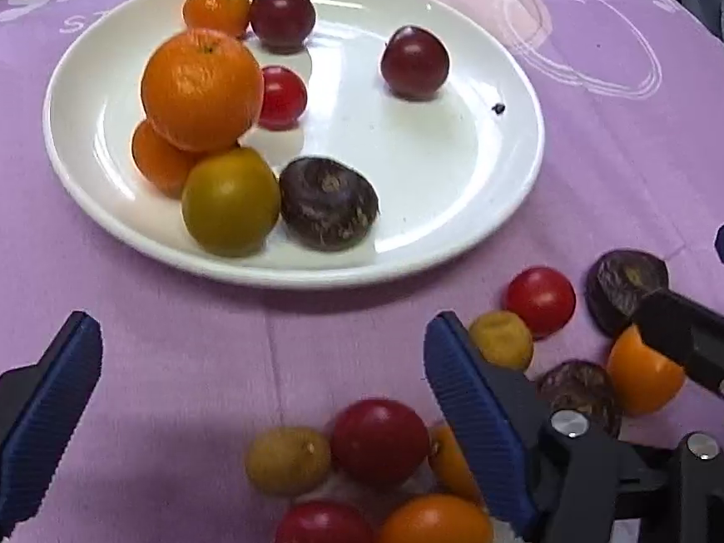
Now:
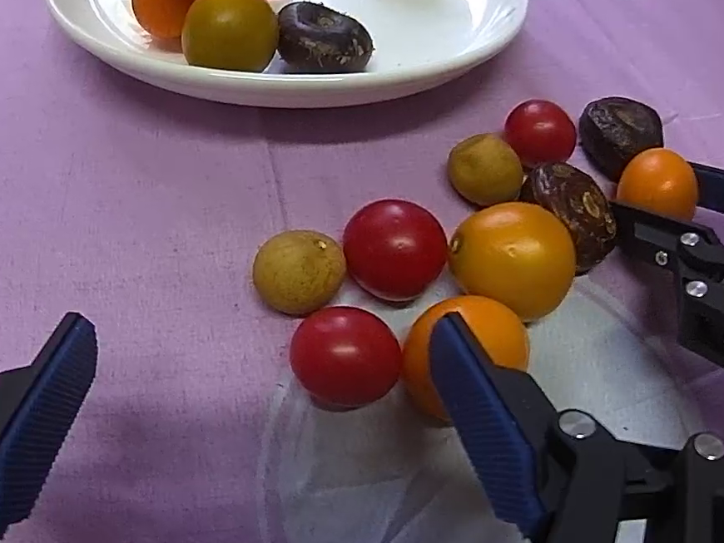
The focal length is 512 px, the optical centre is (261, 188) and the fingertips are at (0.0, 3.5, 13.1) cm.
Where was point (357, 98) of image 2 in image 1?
[357, 281]
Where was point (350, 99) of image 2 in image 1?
[350, 282]
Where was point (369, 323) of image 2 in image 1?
[348, 510]
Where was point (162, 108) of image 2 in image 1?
[162, 264]
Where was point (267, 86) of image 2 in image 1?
[265, 282]
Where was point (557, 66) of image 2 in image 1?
[570, 199]
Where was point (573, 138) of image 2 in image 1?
[574, 309]
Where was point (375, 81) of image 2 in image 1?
[376, 270]
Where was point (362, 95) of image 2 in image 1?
[363, 279]
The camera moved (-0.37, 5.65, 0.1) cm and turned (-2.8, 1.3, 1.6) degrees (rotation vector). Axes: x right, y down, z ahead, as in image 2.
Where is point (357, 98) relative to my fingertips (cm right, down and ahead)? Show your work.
Same point in image 1: (357, 281)
Lens distortion: small
Corrected for the turn = (357, 281) rotated by (2.8, -1.3, -1.6) degrees = (347, 253)
Shift in y = 253 - 98 = 155 px
Pixels from centre = 253 - 188 = 65 px
Depth = (focal length × move down - pixels from centre × move ahead) / shift = (512 × 5.65 - 65 × 0.1) / 155 = (2892.8 - 6.5) / 155 = 2886.3 / 155 = 18.6 cm
Right of the camera ≈ 3.6 cm
Down from the camera ≈ -3.4 cm
From the fingertips = (right, down, depth) - fingertips = (3.6, -3.4, 18.6) - (0.0, 3.5, 13.1) = (3.6, -6.9, 5.5) cm
Between the fingers? no
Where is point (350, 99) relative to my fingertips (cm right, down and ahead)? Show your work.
Same point in image 1: (350, 282)
Lens distortion: small
Corrected for the turn = (350, 282) rotated by (2.8, -1.3, -1.6) degrees = (340, 254)
Shift in y = 254 - 99 = 155 px
Pixels from centre = 254 - 188 = 66 px
Depth = (focal length × move down - pixels from centre × move ahead) / shift = (512 × 5.65 - 66 × 0.1) / 155 = (2892.8 - 6.6) / 155 = 2886.2 / 155 = 18.6 cm
Right of the camera = (x - centre x) × depth / focal length = (350 - 261) × 18.6 / 512 = 3.2 cm
Down from the camera = (y - centre y) × depth / focal length = (99 - 188) × 18.6 / 512 = -3.2 cm
From the fingertips = (right, down, depth) - fingertips = (3.2, -3.2, 18.6) - (0.0, 3.5, 13.1) = (3.2, -6.7, 5.5) cm
Between the fingers? no
